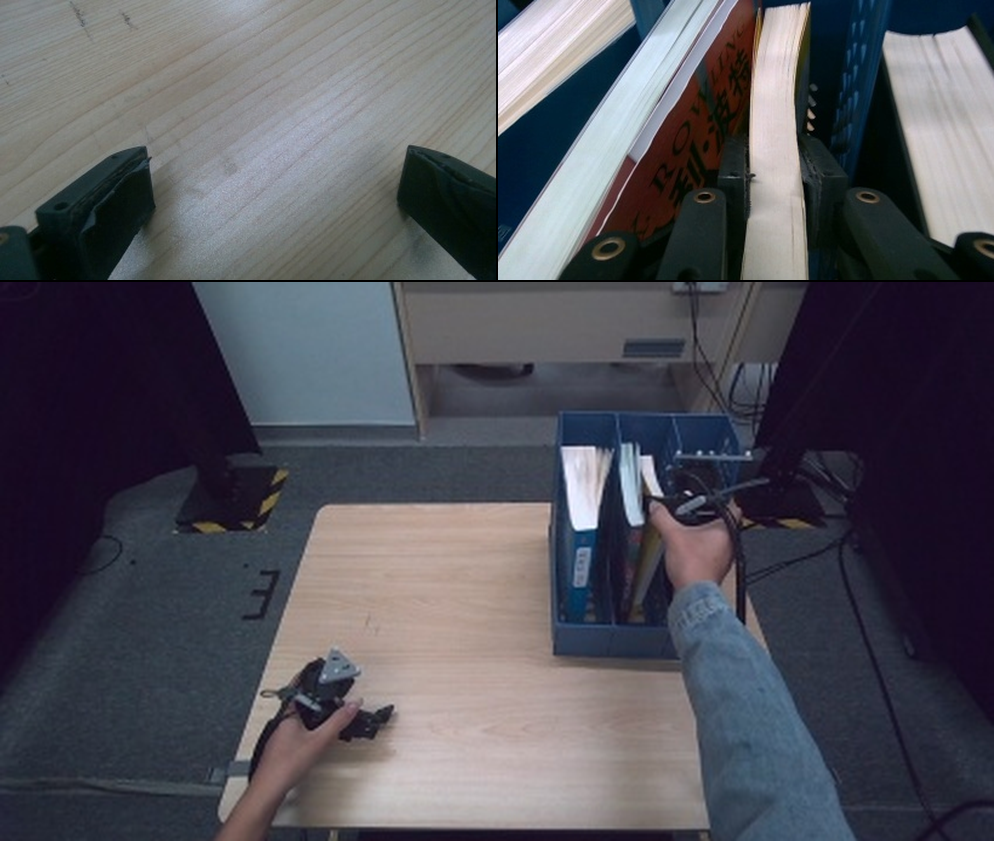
The distance from the camera to the leaning red-covered book seen at (697, 120) is 9.5 centimetres.
Relative to the camera, point (958, 71) sits at a depth of 11.2 centimetres.
For point (839, 40) versus point (962, 170), the deeper object is point (839, 40).
In this image, the depth of point (727, 16) is roughly 10.6 centimetres.
